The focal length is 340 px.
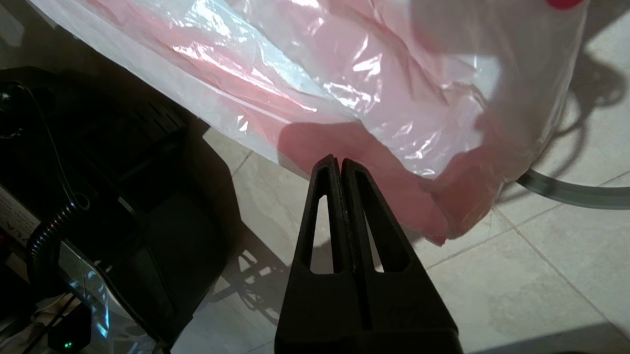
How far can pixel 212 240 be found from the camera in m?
0.581

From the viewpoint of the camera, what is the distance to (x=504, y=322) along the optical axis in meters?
0.484

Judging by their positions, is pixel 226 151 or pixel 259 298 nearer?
pixel 226 151

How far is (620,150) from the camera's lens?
32.7 centimetres

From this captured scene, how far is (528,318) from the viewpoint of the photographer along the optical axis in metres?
0.465

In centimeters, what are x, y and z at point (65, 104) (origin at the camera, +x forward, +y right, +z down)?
(42.2, -31.2, -9.1)

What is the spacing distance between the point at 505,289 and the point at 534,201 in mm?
144

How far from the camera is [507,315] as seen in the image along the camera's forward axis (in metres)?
0.478

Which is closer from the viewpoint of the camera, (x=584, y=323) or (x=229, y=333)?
(x=584, y=323)

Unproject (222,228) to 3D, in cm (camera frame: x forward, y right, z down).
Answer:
(64.3, -17.6, 9.7)

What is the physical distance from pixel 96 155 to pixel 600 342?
0.679 m

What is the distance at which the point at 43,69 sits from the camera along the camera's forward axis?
1.731ft

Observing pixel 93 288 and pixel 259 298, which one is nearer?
pixel 93 288

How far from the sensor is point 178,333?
470 millimetres

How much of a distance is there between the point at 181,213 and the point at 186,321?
155 millimetres

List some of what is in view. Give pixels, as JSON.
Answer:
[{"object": "pink hem", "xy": [377, 164]}, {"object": "thin grey ring", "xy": [583, 195]}]

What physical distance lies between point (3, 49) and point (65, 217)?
42.9 cm

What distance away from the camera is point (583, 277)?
405 millimetres
